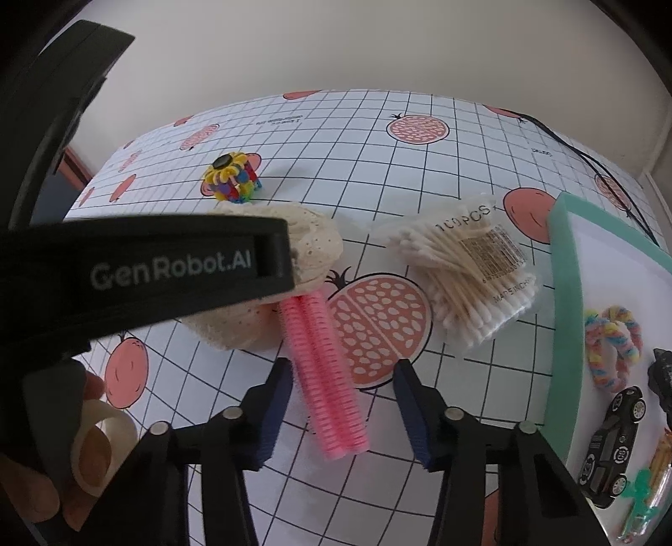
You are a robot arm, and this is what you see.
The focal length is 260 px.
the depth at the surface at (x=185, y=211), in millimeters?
217
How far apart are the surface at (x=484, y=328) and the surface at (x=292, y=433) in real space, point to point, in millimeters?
109
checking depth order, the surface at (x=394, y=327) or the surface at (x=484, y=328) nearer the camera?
surface at (x=484, y=328)
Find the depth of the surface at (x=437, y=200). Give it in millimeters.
172
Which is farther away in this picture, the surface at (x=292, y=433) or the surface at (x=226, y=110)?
surface at (x=226, y=110)
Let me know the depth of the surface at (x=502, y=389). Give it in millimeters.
113
